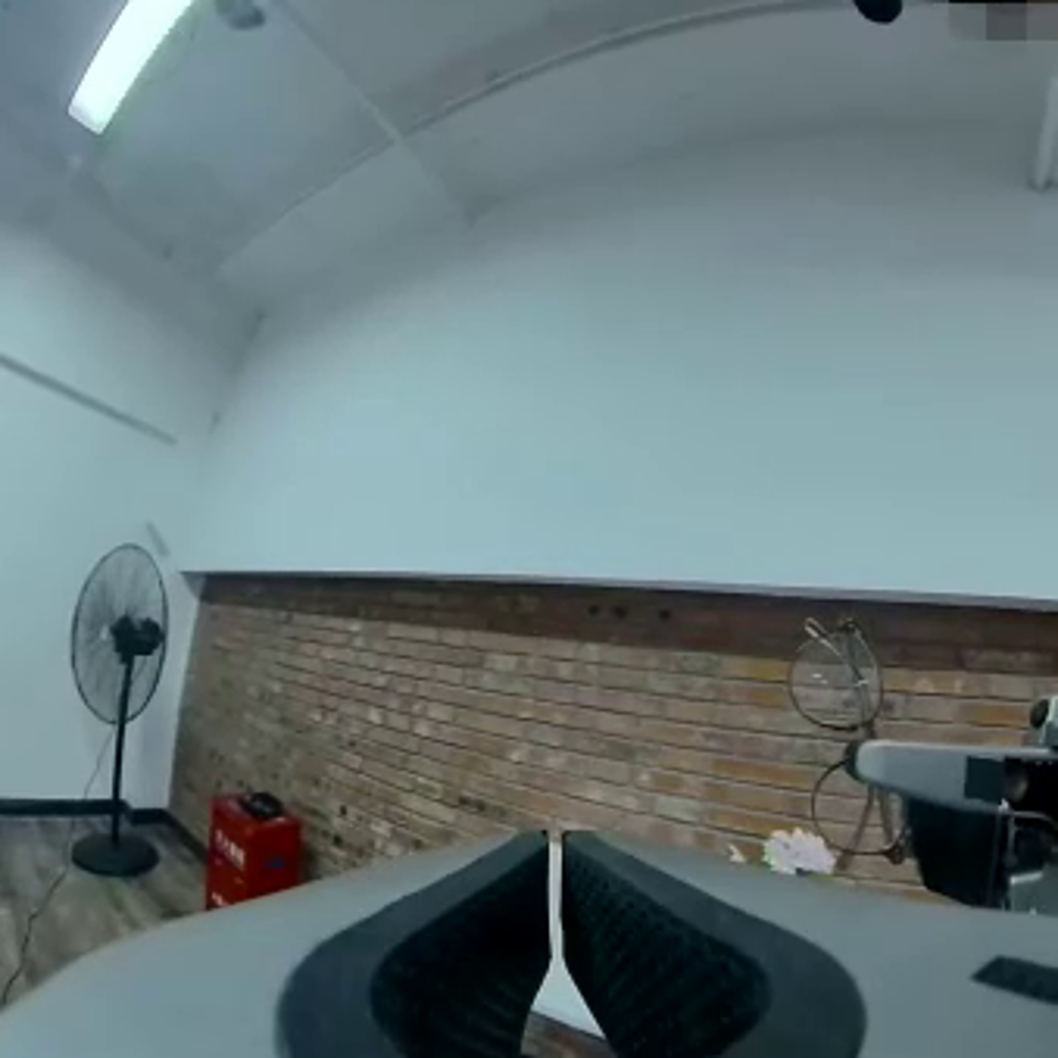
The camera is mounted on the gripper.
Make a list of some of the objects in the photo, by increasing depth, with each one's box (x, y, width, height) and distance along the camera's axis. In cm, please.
1. white flower-shaped object: [765, 830, 71, 44]; 77.3 cm
2. round wire object: [811, 758, 94, 107]; 84.0 cm
3. round wire object: [790, 618, 93, 119]; 93.9 cm
4. red box: [206, 796, 97, 112]; 129.2 cm
5. black standing fan: [72, 543, 97, 334]; 162.0 cm

